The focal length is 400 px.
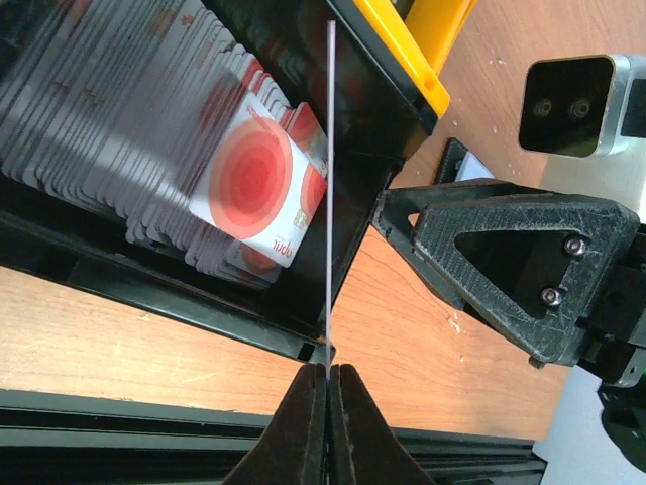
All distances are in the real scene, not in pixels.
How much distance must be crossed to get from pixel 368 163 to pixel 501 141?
0.745ft

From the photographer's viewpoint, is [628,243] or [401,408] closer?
[628,243]

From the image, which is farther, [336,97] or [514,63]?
[514,63]

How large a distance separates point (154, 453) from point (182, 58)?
0.19 meters

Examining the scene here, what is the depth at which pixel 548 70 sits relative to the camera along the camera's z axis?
17.9 centimetres

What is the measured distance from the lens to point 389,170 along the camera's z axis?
210mm

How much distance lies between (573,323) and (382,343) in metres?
0.18

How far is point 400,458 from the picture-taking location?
5.5 cm

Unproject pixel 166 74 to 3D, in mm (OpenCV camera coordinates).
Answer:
(-58, -64, 148)

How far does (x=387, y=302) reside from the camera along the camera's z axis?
311 mm

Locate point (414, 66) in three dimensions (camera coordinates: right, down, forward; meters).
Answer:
(0.038, -0.071, 0.158)

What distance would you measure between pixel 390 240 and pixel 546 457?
2.600 ft

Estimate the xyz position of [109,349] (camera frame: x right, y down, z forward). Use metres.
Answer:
(-0.097, 0.049, 0.181)

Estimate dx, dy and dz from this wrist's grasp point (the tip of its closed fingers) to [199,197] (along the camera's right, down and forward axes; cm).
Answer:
(-5.2, -5.4, 7.0)

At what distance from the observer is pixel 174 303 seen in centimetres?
11.5

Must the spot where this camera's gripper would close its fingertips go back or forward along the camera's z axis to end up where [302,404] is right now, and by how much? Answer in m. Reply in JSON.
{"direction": "back", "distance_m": 0.023}

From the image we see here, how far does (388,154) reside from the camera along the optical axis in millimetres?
208

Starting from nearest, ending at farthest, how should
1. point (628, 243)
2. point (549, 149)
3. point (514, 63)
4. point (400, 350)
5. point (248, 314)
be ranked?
point (248, 314), point (628, 243), point (549, 149), point (400, 350), point (514, 63)

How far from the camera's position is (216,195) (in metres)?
0.17

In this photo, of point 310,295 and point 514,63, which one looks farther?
point 514,63

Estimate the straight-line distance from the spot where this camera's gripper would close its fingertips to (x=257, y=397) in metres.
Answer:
0.17

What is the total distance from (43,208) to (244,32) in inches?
3.91

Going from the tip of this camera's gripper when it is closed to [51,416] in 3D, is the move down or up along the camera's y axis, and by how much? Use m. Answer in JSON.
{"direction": "down", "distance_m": 0.041}

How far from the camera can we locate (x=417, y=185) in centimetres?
30.6

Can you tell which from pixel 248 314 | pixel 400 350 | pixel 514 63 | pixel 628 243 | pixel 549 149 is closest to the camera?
pixel 248 314

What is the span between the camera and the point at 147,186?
15.3 cm

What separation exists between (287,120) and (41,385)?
159mm
